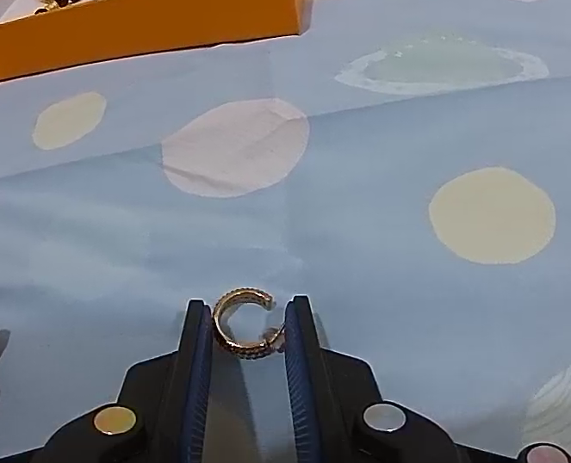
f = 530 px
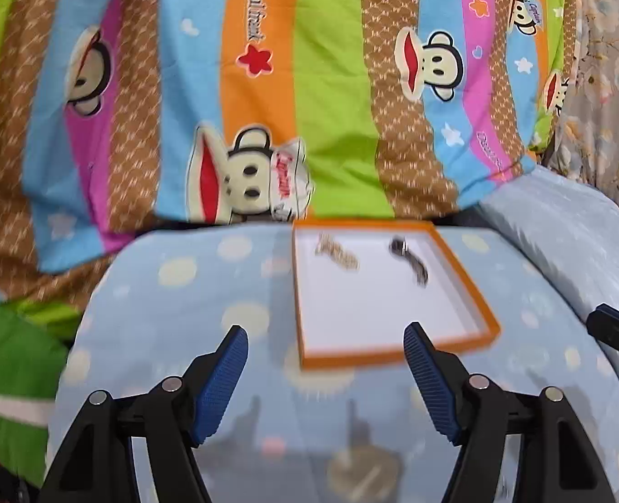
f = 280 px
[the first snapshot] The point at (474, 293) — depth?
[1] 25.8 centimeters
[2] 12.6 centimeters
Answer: 2
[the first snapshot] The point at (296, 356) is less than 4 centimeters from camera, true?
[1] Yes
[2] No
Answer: 2
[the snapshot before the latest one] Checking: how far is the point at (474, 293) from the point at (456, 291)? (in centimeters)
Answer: 0.4 centimeters
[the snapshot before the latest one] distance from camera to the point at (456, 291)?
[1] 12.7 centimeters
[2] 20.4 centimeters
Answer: 1
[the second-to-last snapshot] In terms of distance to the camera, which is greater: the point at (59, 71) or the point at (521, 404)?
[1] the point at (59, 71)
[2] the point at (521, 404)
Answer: 1
